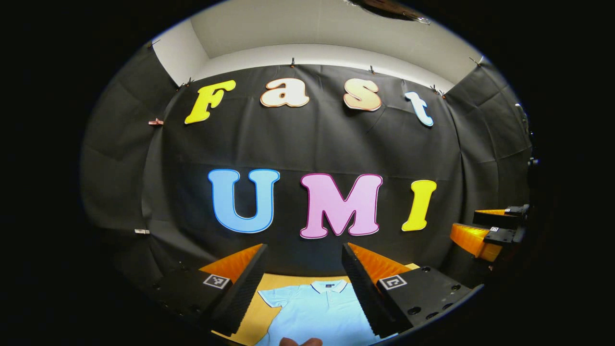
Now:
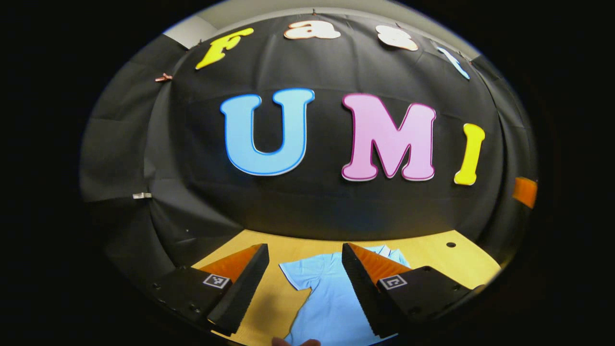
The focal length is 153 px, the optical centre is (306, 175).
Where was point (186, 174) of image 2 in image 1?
[180, 221]
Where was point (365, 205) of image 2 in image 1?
[321, 254]
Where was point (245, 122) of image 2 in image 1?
[228, 193]
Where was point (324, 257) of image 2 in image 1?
[292, 288]
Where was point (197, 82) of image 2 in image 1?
[186, 139]
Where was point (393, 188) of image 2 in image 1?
[342, 241]
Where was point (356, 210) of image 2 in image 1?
[314, 257]
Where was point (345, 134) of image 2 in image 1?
[302, 205]
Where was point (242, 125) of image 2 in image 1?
[226, 195]
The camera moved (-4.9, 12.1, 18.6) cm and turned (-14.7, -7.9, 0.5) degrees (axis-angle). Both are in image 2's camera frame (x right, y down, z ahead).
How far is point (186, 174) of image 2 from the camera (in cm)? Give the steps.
Same point in image 1: (180, 221)
Lens distortion: too large to triangulate
Estimated depth ~ 52.4 cm
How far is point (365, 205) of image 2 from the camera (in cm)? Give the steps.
Same point in image 1: (321, 254)
Lens distortion: too large to triangulate
Estimated depth ~ 51.8 cm
